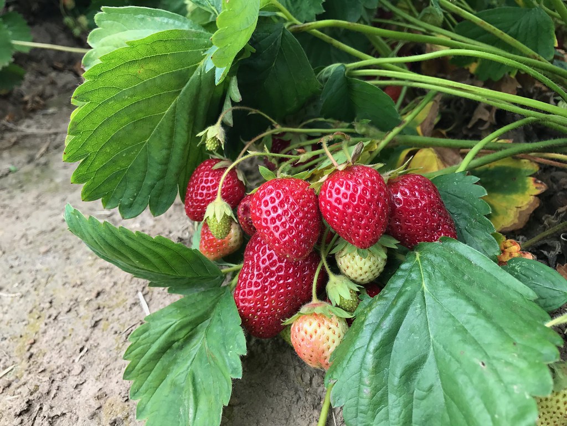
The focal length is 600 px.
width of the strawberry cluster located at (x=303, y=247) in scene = 108 mm
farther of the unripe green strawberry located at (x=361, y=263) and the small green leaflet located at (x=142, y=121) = The small green leaflet
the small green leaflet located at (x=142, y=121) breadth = 70 mm
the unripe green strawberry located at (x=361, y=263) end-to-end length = 21 mm
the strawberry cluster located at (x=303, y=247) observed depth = 256 mm
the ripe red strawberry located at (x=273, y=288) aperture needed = 38 mm
